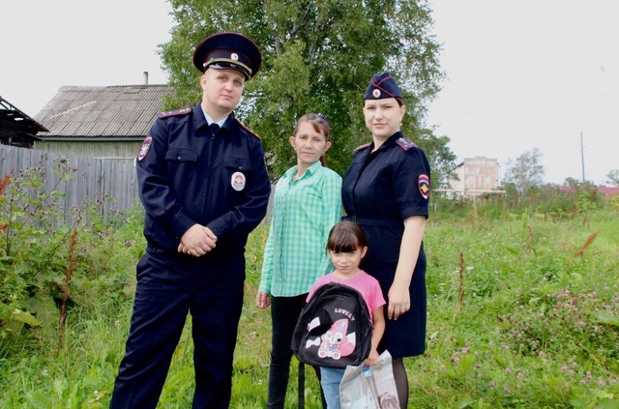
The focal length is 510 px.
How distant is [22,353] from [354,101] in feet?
56.2

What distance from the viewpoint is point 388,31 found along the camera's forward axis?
806 inches

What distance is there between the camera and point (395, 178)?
2.41 metres

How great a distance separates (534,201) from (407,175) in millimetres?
11984

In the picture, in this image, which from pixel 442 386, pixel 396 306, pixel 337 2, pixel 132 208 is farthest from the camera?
pixel 337 2

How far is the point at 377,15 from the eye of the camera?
20.2 meters

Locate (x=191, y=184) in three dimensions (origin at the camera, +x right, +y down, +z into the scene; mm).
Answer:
(-575, -99, 2506)

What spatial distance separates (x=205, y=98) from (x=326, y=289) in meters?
1.16

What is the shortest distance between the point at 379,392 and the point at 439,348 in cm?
187

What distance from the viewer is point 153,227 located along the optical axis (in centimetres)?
247

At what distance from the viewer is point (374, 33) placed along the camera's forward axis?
2002cm

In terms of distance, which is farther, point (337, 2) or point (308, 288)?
point (337, 2)

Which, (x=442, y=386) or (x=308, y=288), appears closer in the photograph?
(x=308, y=288)

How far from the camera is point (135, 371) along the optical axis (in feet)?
8.05

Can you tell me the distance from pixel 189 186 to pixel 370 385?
1275 millimetres

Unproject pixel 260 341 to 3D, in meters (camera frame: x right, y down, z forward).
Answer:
(-0.40, 1.13, 4.21)

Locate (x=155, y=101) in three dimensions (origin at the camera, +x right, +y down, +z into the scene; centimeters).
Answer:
(-762, -511, 2528)

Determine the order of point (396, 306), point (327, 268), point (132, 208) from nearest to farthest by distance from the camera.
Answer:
point (396, 306) → point (327, 268) → point (132, 208)

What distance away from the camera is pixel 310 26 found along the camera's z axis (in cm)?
1973

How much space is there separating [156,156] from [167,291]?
0.66 metres

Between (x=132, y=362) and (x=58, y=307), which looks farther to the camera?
(x=58, y=307)

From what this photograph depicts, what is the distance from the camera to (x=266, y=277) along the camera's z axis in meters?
3.05

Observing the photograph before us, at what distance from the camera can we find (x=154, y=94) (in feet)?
85.8
